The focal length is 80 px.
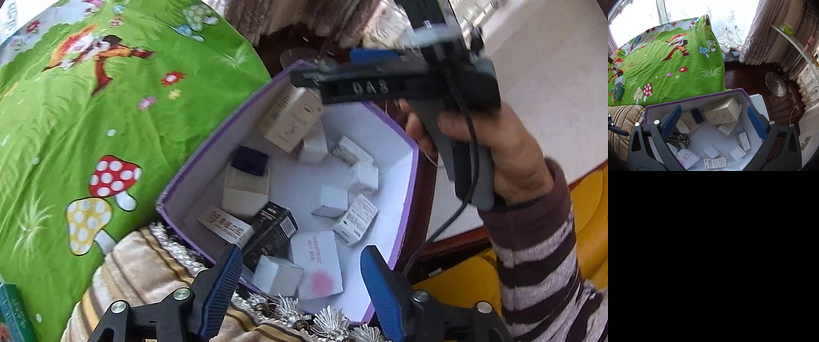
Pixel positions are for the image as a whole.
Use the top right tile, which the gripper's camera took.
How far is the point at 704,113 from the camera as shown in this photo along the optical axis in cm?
23.2

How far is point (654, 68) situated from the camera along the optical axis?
9.89 inches

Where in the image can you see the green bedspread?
(667,73)

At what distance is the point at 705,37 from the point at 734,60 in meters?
0.817

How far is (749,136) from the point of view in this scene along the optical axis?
206 millimetres

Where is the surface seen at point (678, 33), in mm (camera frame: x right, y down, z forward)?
(-237, -314, 421)

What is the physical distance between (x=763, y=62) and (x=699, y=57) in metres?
1.127

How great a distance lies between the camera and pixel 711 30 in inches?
10.87

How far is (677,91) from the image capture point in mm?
210

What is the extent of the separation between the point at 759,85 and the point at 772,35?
644 millimetres

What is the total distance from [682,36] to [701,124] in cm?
45.3

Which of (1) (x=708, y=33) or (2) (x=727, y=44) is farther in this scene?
(2) (x=727, y=44)

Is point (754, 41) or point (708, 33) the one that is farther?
point (754, 41)

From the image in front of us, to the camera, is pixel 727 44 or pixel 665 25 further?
pixel 727 44

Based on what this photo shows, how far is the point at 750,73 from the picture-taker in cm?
102.1

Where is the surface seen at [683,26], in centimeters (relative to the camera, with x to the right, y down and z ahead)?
(-22.5, -39.9, 45.2)

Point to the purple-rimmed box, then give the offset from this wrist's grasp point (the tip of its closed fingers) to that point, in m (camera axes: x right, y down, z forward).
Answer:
[692, 99], offset (-0.057, 0.007, 0.066)

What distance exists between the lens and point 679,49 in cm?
31.9

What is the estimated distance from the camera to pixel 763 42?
0.666m
